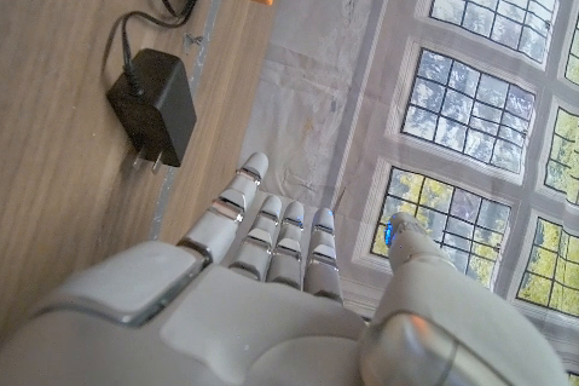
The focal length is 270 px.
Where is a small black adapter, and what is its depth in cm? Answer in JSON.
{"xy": [151, 102], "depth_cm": 15.5}
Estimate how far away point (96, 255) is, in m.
0.176
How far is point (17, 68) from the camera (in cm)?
10.5
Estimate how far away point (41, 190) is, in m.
0.127
